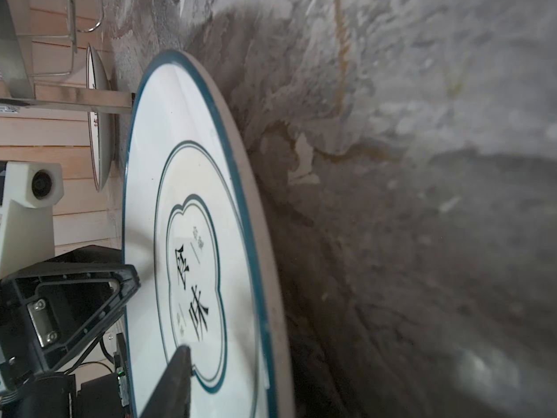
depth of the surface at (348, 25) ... 67 millimetres
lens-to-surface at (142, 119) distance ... 152 millimetres
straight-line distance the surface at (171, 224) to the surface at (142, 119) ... 56 millimetres
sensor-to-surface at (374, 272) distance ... 69 millimetres
